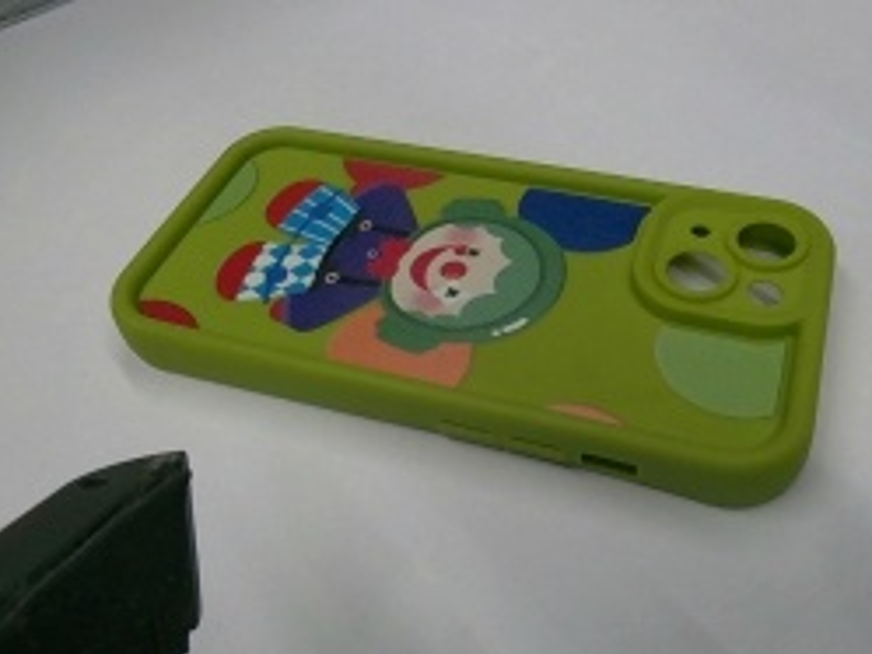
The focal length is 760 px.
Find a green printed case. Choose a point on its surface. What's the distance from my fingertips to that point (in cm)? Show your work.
Where the fingertips would meet: at (550, 463), depth ≈ 11.2 cm
Green printed case: at (565, 316), depth ≈ 15.8 cm
Forward = object depth - fingertip depth = 15.8 - 11.2 = 4.6 cm
Right of the fingertips ≈ 0.7 cm
Down from the fingertips ≈ -2.8 cm
Distance = √(forward² + right² + down²) = √(4.6² + 0.7² + (-2.8)²) = 5.4 cm
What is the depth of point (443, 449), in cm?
15.3
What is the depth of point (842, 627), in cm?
12.6
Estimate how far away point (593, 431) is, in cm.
14.0
